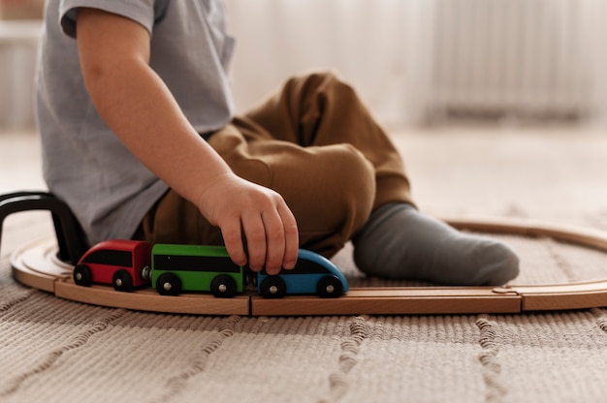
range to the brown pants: 1042 millimetres
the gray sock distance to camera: 1071 millimetres
